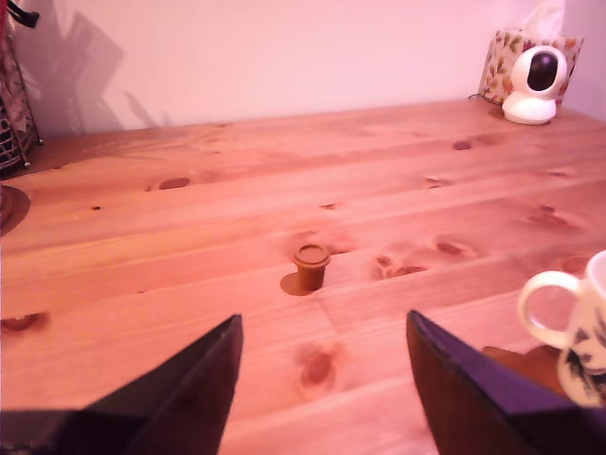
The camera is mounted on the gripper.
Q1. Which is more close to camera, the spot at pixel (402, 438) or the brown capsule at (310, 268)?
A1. spot at pixel (402, 438)

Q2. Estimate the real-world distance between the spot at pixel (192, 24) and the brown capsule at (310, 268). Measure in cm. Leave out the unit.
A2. 47.1

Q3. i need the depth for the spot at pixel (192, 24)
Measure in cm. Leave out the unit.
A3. 62.5

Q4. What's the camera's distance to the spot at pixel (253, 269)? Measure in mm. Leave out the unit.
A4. 379

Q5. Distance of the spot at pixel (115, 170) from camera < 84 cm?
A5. Yes

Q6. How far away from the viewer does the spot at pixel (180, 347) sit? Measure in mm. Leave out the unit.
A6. 303

